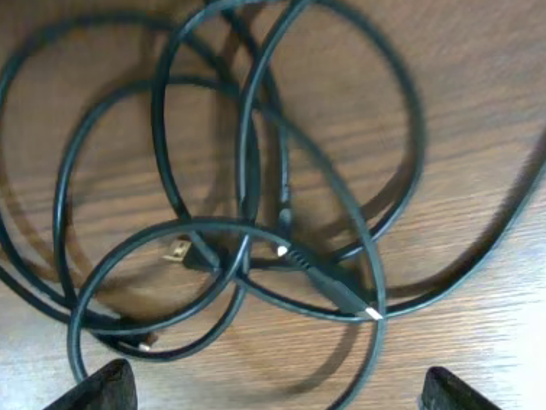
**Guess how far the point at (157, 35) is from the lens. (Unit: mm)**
Roughly 233 mm

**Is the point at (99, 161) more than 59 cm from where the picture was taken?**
No

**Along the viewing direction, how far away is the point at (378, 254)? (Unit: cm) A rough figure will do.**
Roughly 22 cm

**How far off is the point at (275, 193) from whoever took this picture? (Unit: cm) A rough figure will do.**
Roughly 23 cm

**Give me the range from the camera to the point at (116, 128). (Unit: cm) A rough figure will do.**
Roughly 25 cm

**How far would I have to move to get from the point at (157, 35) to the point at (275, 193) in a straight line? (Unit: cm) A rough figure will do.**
Roughly 10 cm

